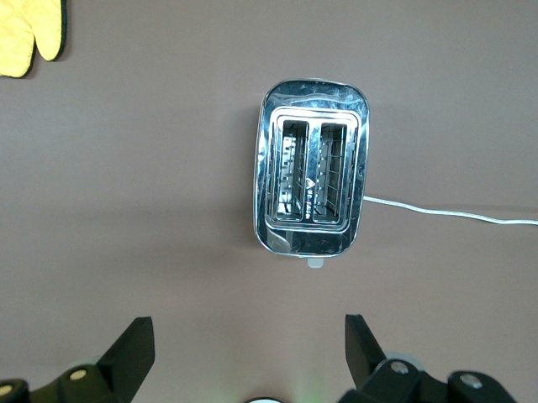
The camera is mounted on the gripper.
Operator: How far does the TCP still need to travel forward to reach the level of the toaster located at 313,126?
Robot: Around 29 cm to go.
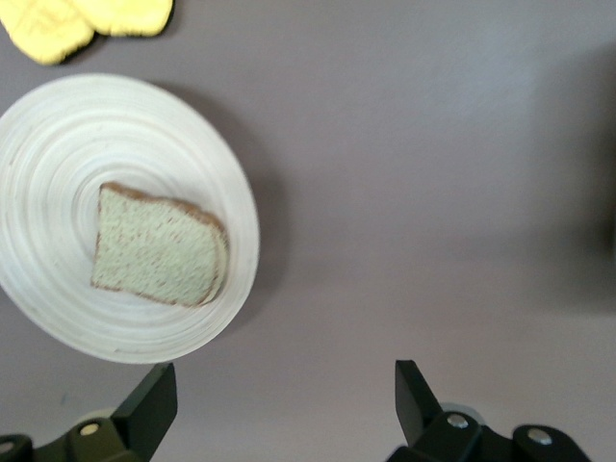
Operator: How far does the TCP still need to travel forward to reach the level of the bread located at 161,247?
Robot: Around 23 cm to go.
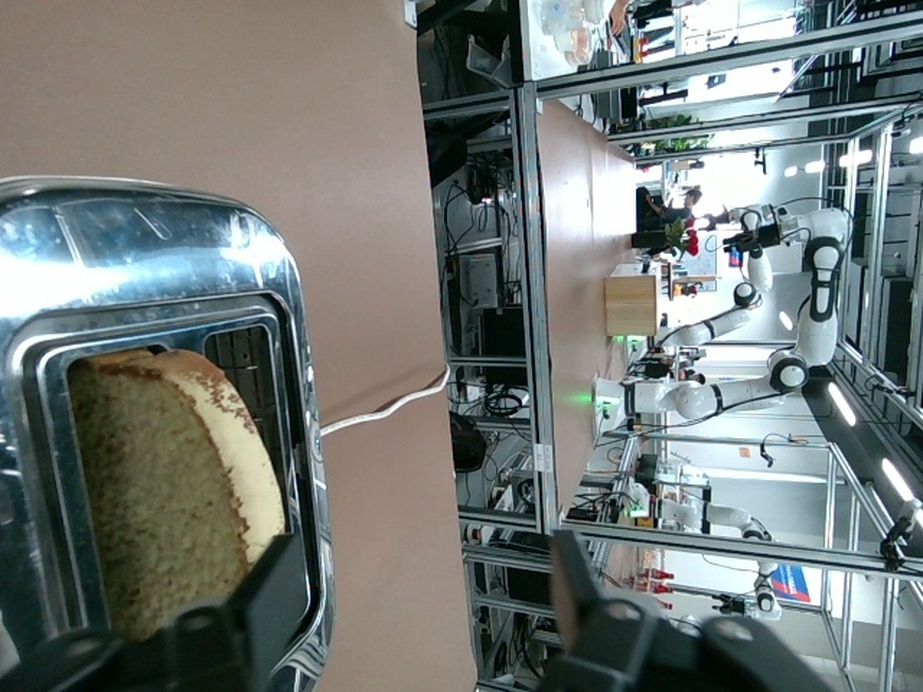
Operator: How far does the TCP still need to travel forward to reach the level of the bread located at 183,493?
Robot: Around 2 cm to go.
